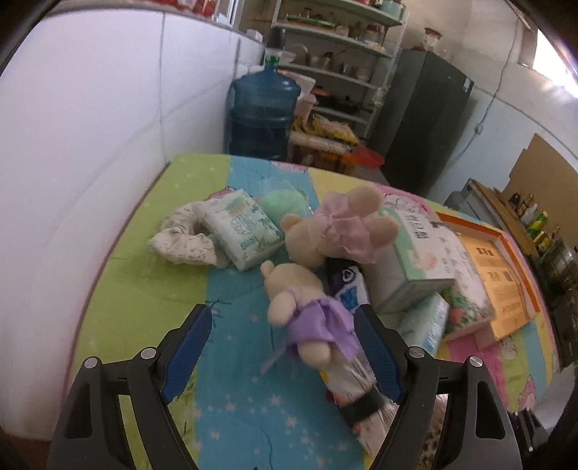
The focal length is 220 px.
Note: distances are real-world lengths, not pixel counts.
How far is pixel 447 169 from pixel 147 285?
250.5 cm

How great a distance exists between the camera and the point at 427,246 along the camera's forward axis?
0.19 m

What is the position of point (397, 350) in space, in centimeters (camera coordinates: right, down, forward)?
(4.5, 4.1, 7.4)

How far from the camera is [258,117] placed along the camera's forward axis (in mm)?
766

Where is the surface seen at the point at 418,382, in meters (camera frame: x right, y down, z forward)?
(0.045, 0.046, 0.055)

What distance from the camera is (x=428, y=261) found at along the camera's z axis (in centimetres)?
17.5

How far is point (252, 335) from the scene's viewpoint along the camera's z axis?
0.581ft

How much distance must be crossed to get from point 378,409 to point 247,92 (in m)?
0.92

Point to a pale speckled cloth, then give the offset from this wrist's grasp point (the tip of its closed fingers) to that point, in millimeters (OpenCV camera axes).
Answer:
(184,242), offset (-91, -39, 58)

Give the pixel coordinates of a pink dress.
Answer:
(336, 228)

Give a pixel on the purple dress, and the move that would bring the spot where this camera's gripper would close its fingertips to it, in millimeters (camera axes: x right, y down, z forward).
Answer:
[307,318], offset (15, 12, 9)

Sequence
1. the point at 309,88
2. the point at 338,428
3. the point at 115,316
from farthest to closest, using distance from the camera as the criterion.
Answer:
the point at 309,88, the point at 115,316, the point at 338,428

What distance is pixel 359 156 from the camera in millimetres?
1111

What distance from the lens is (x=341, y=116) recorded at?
66.29 inches

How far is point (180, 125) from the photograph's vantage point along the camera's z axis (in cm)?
36.3

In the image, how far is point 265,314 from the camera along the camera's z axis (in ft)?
0.63

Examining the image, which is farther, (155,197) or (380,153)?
(380,153)

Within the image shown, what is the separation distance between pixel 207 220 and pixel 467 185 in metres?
1.67

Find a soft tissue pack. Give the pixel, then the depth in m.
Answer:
[242, 228], 0.212 m

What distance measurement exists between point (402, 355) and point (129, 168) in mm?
339

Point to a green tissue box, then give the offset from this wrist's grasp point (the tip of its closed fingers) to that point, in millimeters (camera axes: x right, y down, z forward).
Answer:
(415, 260), offset (117, -23, 43)

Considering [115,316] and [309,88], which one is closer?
[115,316]
